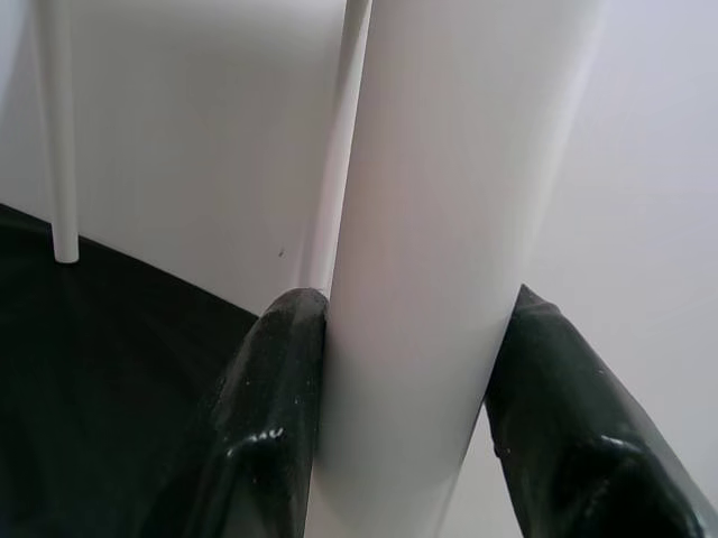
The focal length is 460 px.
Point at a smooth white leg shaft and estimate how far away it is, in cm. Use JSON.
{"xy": [469, 95], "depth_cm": 6.2}
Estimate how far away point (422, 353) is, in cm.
7.2
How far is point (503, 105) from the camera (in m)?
0.062
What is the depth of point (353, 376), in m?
0.077
